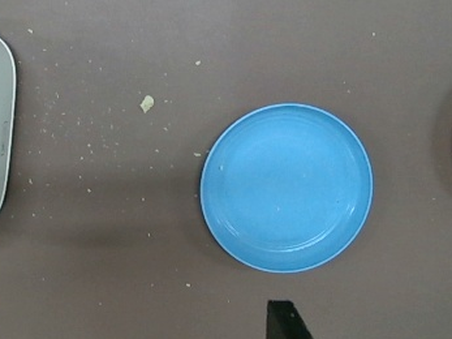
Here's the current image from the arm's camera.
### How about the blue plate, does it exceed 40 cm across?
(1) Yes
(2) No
2

